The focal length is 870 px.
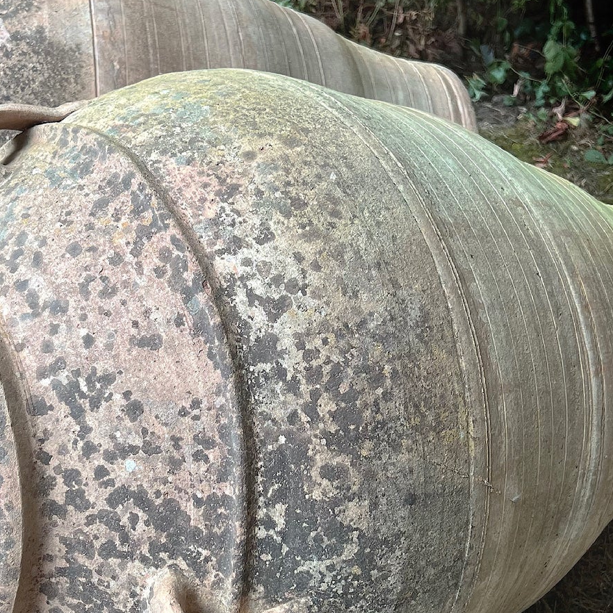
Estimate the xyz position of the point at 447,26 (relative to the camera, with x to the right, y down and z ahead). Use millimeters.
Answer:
(641, -1277, 4089)

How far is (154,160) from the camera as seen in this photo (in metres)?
1.34

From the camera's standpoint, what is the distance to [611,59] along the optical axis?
3634mm

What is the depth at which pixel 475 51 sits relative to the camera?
4027 millimetres

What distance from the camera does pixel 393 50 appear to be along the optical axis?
4.06 metres

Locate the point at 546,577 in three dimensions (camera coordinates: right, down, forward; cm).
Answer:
(47, 53, 170)

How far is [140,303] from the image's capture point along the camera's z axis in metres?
1.22

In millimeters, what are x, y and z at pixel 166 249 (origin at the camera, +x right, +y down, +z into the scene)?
(-199, -80, 1235)

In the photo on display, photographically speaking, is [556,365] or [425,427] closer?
[425,427]

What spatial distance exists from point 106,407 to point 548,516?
2.65 feet

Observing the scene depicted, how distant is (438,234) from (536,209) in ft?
1.23

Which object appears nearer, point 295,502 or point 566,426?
point 295,502

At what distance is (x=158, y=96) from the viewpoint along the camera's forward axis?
1500 millimetres

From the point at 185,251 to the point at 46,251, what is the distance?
0.76 feet

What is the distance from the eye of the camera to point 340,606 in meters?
1.24

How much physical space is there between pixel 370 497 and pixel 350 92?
212 cm

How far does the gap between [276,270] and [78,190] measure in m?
0.35

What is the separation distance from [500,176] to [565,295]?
0.86 ft

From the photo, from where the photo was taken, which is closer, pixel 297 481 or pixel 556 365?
pixel 297 481

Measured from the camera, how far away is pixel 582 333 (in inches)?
63.3

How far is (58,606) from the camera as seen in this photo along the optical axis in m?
1.26
